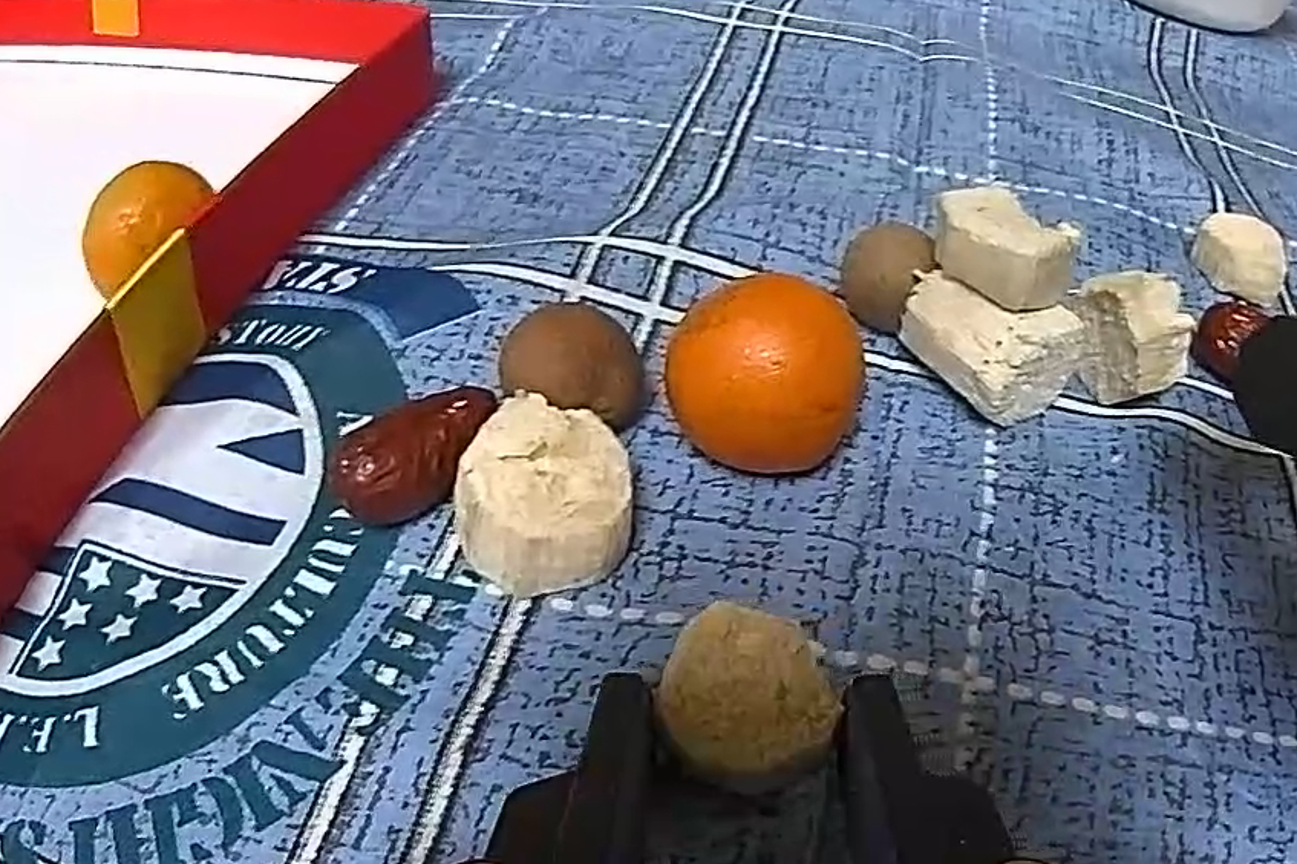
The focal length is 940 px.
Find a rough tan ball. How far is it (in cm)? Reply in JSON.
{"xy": [746, 710], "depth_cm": 11.4}
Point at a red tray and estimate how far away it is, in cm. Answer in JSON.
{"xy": [3, 435], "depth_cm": 12.3}
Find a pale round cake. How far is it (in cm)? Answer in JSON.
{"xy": [547, 494], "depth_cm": 14.1}
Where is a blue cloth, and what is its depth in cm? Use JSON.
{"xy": [1028, 115], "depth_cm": 26.2}
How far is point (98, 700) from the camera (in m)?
0.12
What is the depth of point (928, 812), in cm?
9.0
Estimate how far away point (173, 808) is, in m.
0.12
